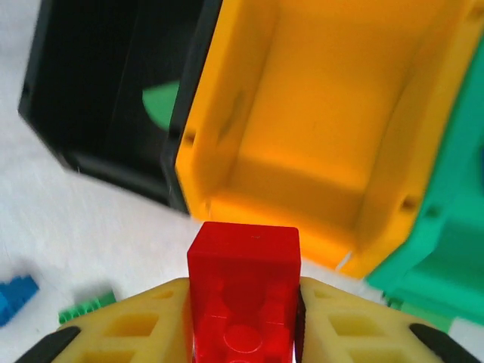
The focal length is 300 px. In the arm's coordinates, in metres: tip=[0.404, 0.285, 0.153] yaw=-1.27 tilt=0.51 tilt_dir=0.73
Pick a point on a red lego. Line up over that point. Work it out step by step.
Red lego: pixel (244, 266)
Spot straight below the gripper: (243, 294)
Error right in the image ≈ 0.004 m
Error up in the image ≈ 0.012 m
Image right, in the arm's axes = (cos(yaw), sin(yaw)) = (cos(-1.27), sin(-1.27)) = (0.296, -0.955)
Image up, in the arm's axes = (-sin(yaw), cos(yaw)) = (0.955, 0.296)
Move = error right × image right + error up × image up = 0.004 × (0.296, -0.955) + 0.012 × (0.955, 0.296) = (0.013, 0.000) m
Target = tip + move = (0.404, 0.285) + (0.013, 0.000) = (0.417, 0.285) m
Length of the move = √(0.013² + 0.000²) = 0.013 m
Lined up already (within 0.02 m)? 0.013 < 0.02, so yes
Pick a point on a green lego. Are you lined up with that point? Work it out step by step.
Green lego: pixel (86, 306)
Spot straight below the gripper: (243, 294)
Error right in the image ≈ -0.171 m
Error up in the image ≈ -0.073 m
Image right, in the arm's axes = (cos(yaw), sin(yaw)) = (cos(-1.27), sin(-1.27)) = (0.296, -0.955)
Image up, in the arm's axes = (-sin(yaw), cos(yaw)) = (0.955, 0.296)
Move = error right × image right + error up × image up = -0.171 × (0.296, -0.955) + (-0.073) × (0.955, 0.296) = (-0.120, 0.142) m
Target = tip + move = (0.404, 0.285) + (-0.120, 0.142) = (0.284, 0.427) m
Length of the move = √((-0.120)² + 0.142²) = 0.186 m
Lined up (within 0.02 m)? 0.186 ≥ 0.02, so no
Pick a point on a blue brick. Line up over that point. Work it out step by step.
Blue brick: pixel (16, 293)
Spot straight below the gripper: (243, 294)
Error right in the image ≈ -0.249 m
Error up in the image ≈ -0.066 m
Image right, in the arm's axes = (cos(yaw), sin(yaw)) = (cos(-1.27), sin(-1.27)) = (0.296, -0.955)
Image up, in the arm's axes = (-sin(yaw), cos(yaw)) = (0.955, 0.296)
Move = error right × image right + error up × image up = -0.249 × (0.296, -0.955) + (-0.066) × (0.955, 0.296) = (-0.137, 0.218) m
Target = tip + move = (0.404, 0.285) + (-0.137, 0.218) = (0.267, 0.503) m
Length of the move = √((-0.137)² + 0.218²) = 0.257 m
Lined up already (within 0.02 m)? 0.257 ≥ 0.02, so no
